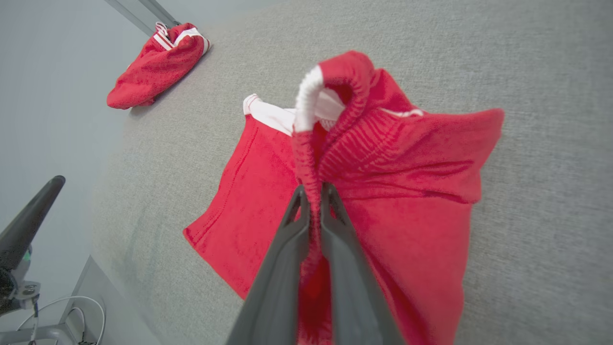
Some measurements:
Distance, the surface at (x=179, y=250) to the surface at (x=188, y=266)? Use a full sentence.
The Euclidean distance from the surface at (x=179, y=250) to the surface at (x=188, y=266) measures 2.5 cm.
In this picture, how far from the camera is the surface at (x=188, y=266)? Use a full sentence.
In camera coordinates, the surface at (x=188, y=266) has a depth of 24.4 cm.
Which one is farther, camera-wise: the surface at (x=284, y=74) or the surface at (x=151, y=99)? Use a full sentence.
Of the surface at (x=284, y=74) and the surface at (x=151, y=99), the camera is farther from the surface at (x=151, y=99).
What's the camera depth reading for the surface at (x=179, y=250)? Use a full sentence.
The surface at (x=179, y=250) lies at roughly 25.8 cm from the camera.
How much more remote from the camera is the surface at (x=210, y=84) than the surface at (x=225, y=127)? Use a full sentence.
Along the optical axis, the surface at (x=210, y=84) lies beyond the surface at (x=225, y=127) by 5.4 cm.
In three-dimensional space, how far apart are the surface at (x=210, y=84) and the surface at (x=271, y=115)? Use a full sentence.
distance from the surface at (x=210, y=84) to the surface at (x=271, y=115) is roughly 17.8 cm
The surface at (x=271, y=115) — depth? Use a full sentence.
In camera coordinates, the surface at (x=271, y=115) has a depth of 21.6 cm.
